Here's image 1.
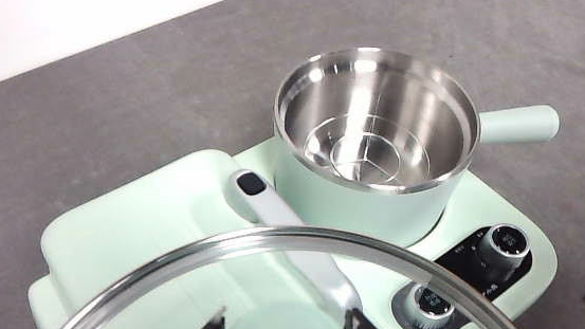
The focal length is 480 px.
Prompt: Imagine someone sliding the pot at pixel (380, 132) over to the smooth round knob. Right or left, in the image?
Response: right

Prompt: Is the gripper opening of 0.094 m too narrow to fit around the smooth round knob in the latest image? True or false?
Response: false

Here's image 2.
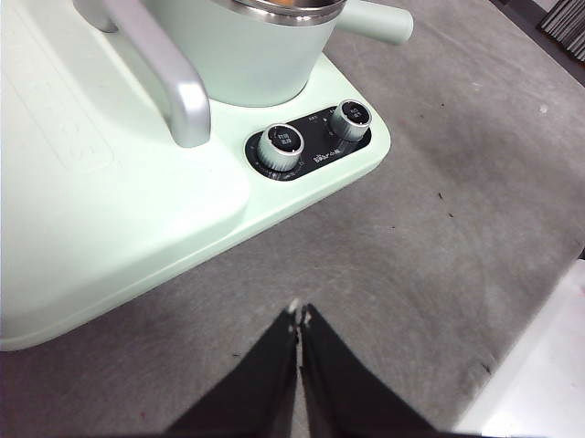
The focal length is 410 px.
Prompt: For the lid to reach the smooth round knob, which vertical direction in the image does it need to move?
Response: down

